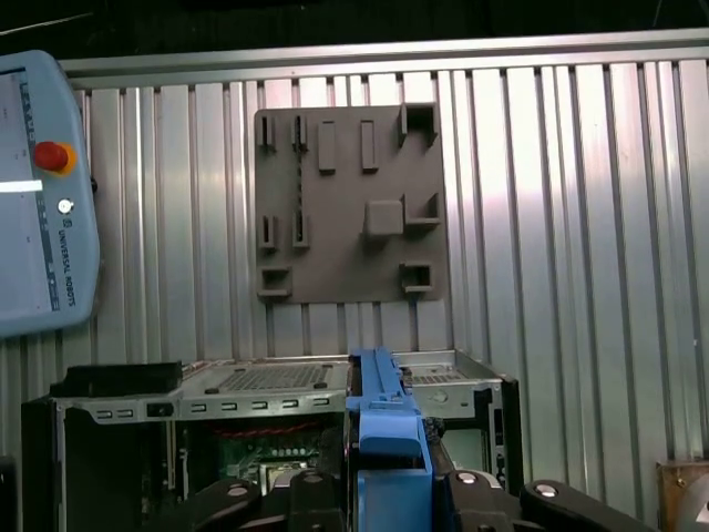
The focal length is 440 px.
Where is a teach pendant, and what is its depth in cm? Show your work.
Position in the image: (44, 190)
Endpoints: (49, 55), (49, 329)
Apparent size = 329 - 55 = 274 px
Actual size ~ 28.8 cm
Distance = focal length * actual size / apparent size = 440 * 28.8 / 274 = 46.2 cm
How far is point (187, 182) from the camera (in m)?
0.491
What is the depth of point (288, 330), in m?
0.483
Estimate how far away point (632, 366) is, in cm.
48.3
